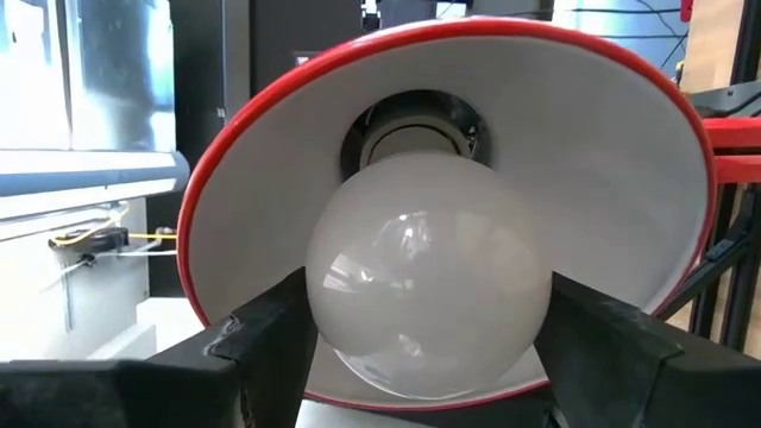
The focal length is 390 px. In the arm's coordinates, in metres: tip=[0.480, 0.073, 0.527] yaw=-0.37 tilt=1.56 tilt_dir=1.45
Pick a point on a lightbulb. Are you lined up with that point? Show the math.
Lightbulb: pixel (429, 279)
Where the gripper would land if lowered vertically: (425, 280)
Error right in the image ≈ 0.023 m
Error up in the image ≈ -0.023 m
Image right, in the arm's axes = (cos(yaw), sin(yaw)) = (cos(-0.37), sin(-0.37)) = (0.932, -0.362)
Image up, in the arm's axes = (-sin(yaw), cos(yaw)) = (0.362, 0.932)
Move = error right × image right + error up × image up = 0.023 × (0.932, -0.362) + (-0.023) × (0.362, 0.932) = (0.013, -0.030) m
Target = tip + move = (0.480, 0.073) + (0.013, -0.030) = (0.493, 0.043) m
Distance to move = √(0.013² + (-0.030)²) = 0.033 m
Lined up (within 0.02 m)? 0.033 ≥ 0.02, so no
